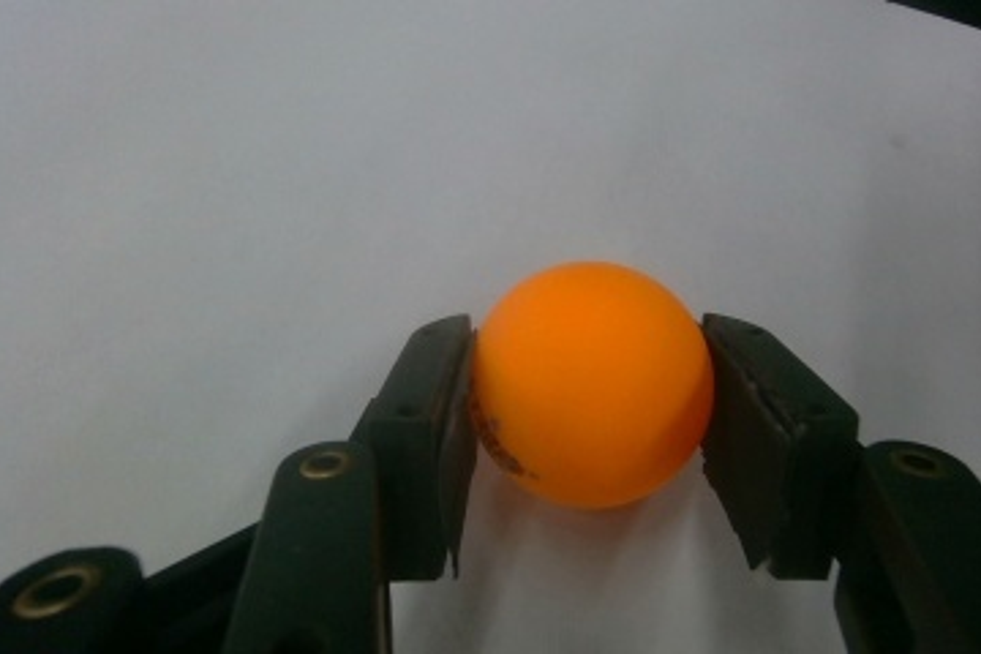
Estimate the orange ball @ (589, 361)'s real width, not how big it looks in the image. In centimeters, please.
3.2 cm
How much distance separates the camera from the orange ball @ (589, 361), in centimeters?
7.2 cm
